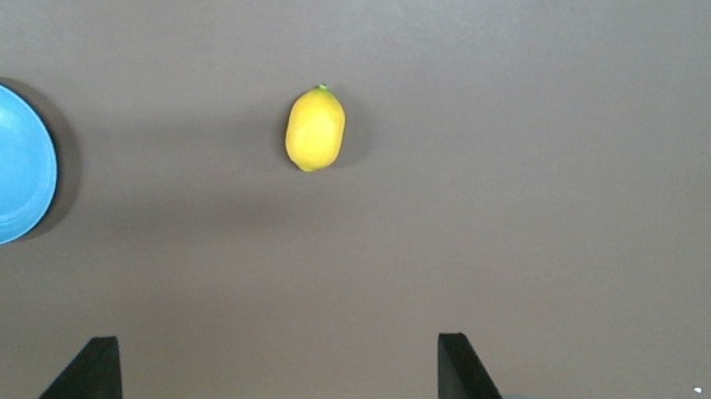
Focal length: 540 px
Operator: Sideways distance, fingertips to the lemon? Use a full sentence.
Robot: Measured sideways from the fingers, the position of the lemon is 1.3 cm right.
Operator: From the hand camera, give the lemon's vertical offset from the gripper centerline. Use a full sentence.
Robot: The TCP, moving up or down in the tool frame to center on the lemon, needs to go 2.5 cm up.
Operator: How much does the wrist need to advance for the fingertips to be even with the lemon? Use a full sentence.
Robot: Moving straight along its axis, the tool tip reaches the level of the lemon after 38.9 cm.
